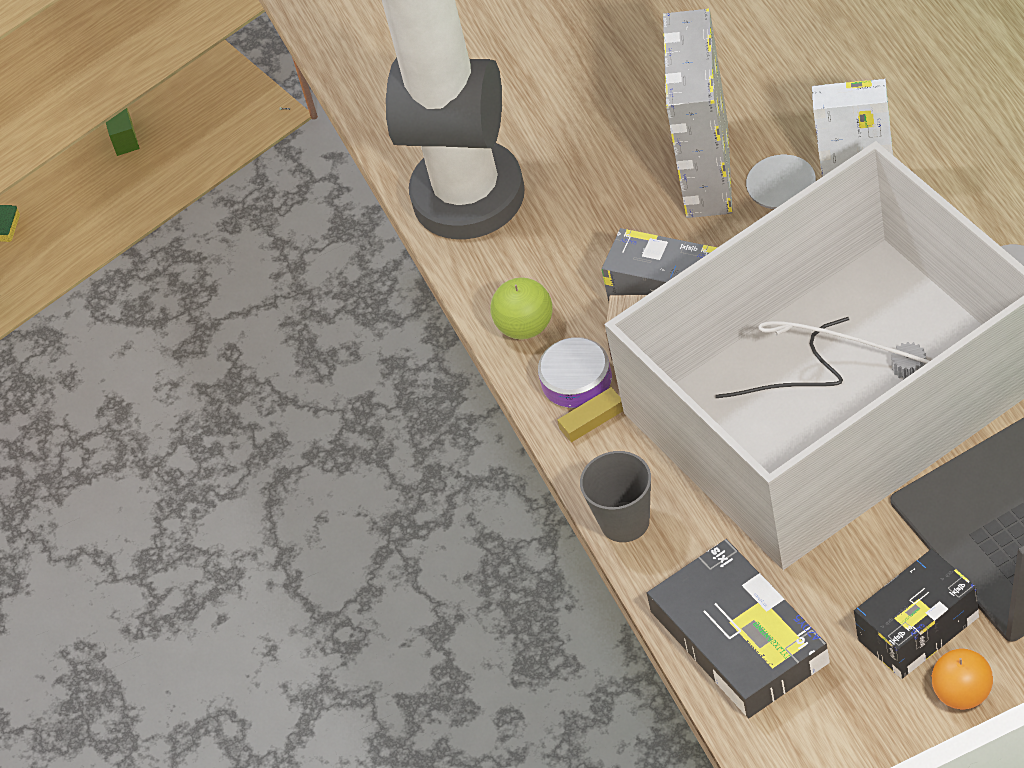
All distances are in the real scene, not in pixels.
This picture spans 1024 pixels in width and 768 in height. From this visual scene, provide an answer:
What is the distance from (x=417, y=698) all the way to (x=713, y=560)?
1.18 meters

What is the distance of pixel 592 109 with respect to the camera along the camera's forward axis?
13.746 feet

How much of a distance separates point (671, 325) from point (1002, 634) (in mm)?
534

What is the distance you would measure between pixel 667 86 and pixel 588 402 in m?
0.39

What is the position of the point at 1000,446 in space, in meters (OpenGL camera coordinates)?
(0.557, -0.071, -3.758)

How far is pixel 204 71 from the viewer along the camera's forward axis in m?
5.62

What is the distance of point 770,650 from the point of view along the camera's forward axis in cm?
360.5

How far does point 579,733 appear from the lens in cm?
470.5

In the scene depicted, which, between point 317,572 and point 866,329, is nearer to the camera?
point 866,329

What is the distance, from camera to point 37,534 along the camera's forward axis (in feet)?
16.66

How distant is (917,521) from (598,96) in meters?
0.79

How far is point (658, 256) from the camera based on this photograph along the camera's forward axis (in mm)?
3927

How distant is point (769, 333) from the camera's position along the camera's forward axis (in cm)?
392.1

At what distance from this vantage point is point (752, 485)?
363.5 centimetres

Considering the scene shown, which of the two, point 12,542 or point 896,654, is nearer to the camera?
point 896,654

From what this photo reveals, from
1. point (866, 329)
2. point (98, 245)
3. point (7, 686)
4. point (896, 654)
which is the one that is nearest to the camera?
point (896, 654)

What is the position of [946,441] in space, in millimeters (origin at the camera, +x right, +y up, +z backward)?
(496, -66, -3761)

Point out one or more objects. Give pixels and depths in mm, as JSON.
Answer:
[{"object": "cup", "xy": [618, 494], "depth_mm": 3795}, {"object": "box", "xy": [738, 628], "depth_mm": 3629}]
